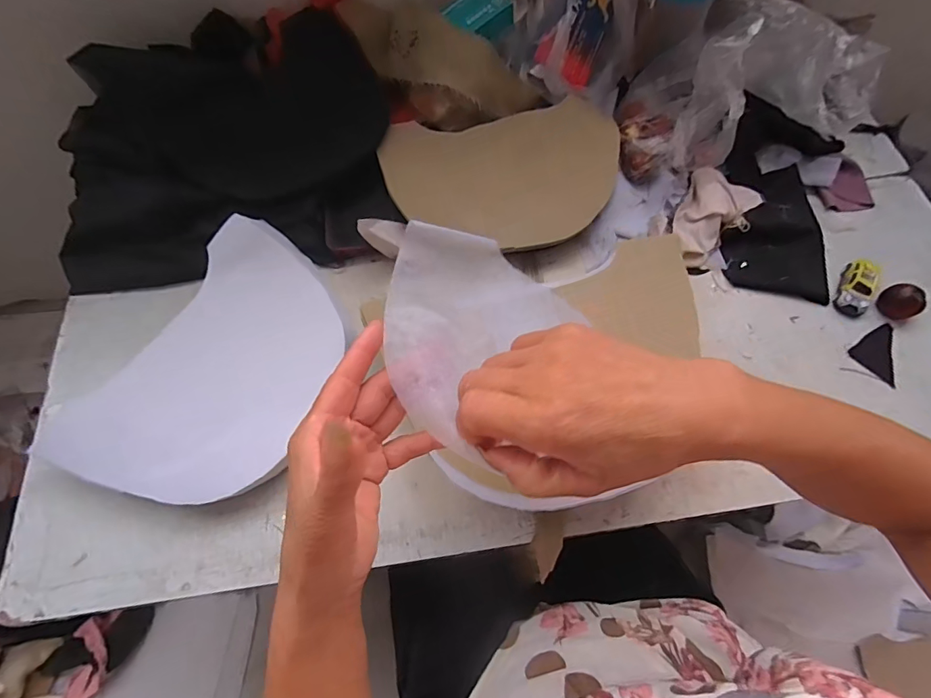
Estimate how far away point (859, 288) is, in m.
0.462
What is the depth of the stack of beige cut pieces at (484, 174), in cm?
53.0
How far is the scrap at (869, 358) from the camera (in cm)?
46.2
